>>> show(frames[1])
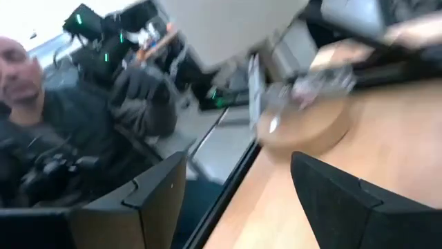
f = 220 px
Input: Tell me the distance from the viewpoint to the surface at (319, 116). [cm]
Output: 30.7 cm
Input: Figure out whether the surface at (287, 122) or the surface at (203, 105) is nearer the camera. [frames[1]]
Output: The surface at (287, 122)
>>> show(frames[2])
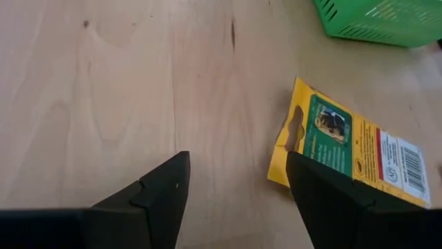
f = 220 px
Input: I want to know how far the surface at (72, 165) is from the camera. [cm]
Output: 9.1 cm
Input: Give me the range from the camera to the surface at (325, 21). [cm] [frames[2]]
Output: 18.2 cm
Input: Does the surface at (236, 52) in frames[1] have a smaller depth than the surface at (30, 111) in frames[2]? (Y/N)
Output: N
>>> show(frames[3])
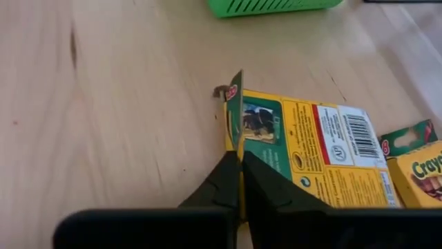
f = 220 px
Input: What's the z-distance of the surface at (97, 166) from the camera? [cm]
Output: 9.8 cm
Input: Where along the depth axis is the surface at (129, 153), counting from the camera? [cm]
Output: 10.5 cm
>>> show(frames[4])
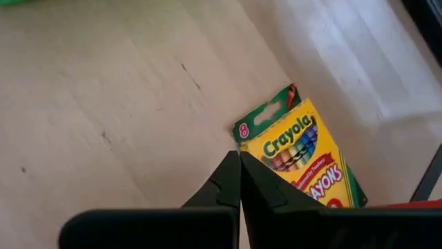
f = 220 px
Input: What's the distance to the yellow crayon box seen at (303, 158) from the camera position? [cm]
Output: 16.2 cm
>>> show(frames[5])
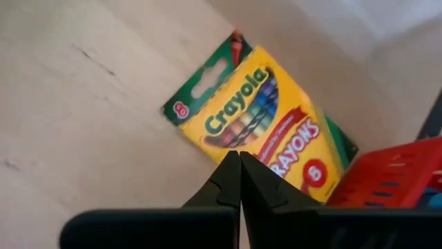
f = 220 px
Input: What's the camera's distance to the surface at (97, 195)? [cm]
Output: 11.6 cm
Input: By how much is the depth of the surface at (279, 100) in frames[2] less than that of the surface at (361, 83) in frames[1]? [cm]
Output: 19.8 cm
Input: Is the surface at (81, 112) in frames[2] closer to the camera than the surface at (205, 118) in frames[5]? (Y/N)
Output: Y
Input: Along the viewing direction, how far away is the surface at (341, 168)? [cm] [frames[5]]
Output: 14.4 cm
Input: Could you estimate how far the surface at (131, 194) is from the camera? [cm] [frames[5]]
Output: 12.0 cm
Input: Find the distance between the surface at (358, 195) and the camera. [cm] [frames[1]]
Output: 6.5 cm
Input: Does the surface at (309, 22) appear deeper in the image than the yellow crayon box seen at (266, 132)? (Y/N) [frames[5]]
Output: Y
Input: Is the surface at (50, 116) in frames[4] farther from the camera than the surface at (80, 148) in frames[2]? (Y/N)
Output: Y
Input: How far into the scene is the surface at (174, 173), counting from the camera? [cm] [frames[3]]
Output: 10.7 cm
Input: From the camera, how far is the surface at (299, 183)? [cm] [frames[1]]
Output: 9.6 cm
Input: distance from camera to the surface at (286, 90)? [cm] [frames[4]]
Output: 17.7 cm
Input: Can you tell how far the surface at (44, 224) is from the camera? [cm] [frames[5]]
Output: 10.9 cm
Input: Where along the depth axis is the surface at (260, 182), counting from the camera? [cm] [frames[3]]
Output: 7.4 cm
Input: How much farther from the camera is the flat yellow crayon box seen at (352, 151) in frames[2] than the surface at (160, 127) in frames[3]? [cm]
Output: 2.7 cm
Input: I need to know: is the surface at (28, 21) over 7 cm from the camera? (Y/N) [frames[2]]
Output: Y
